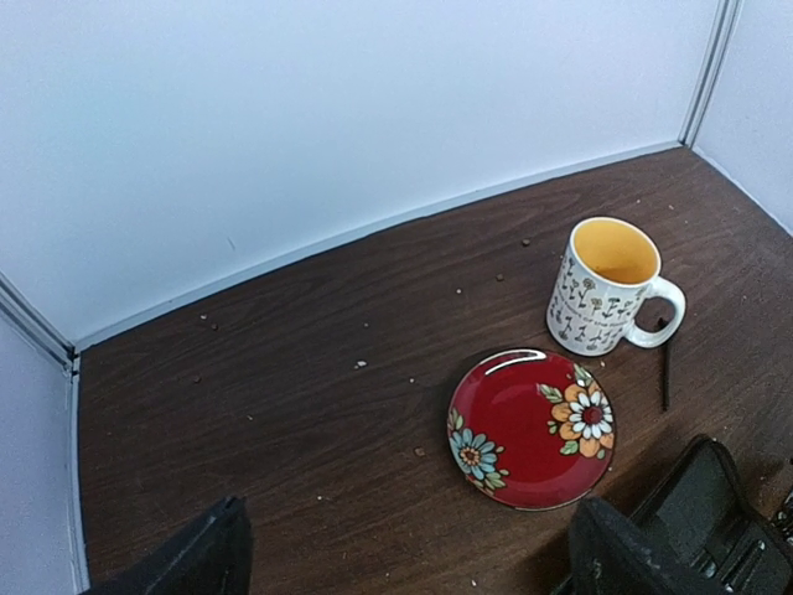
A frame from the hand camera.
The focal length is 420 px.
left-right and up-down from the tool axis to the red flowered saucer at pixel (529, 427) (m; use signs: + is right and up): (0.110, -0.161)
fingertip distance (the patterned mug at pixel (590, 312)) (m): 0.313
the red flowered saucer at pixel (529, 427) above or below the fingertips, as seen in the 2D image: above
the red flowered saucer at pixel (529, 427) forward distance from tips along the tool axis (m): 0.225
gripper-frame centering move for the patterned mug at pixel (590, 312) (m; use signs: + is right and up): (0.163, -0.062)
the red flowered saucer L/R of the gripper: right
